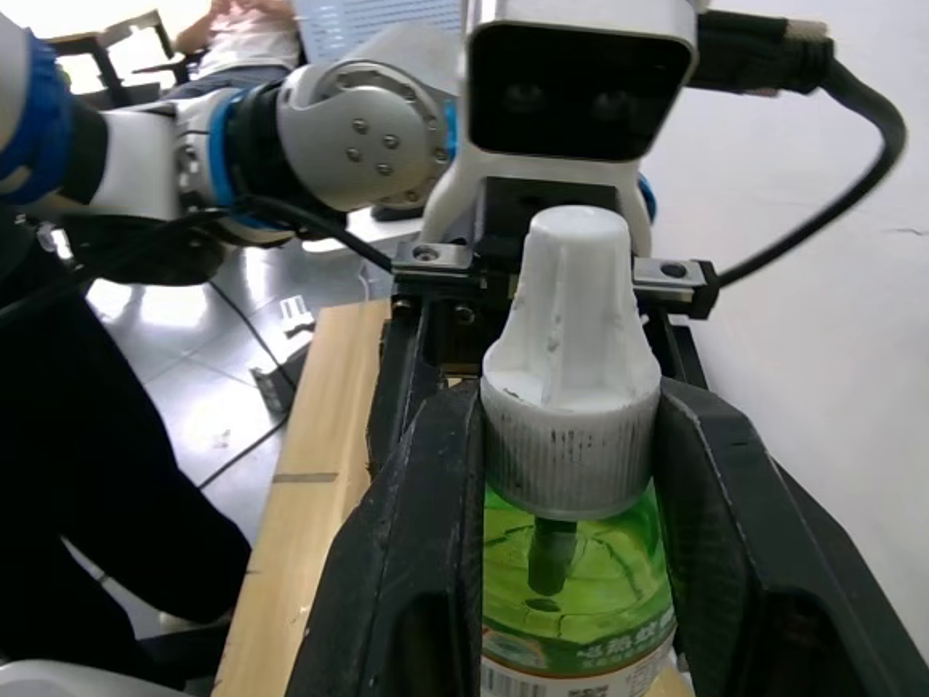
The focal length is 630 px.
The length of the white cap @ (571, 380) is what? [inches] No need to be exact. Roughly 2 in
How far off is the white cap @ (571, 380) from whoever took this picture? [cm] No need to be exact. Roughly 9 cm
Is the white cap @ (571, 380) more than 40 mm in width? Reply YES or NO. NO
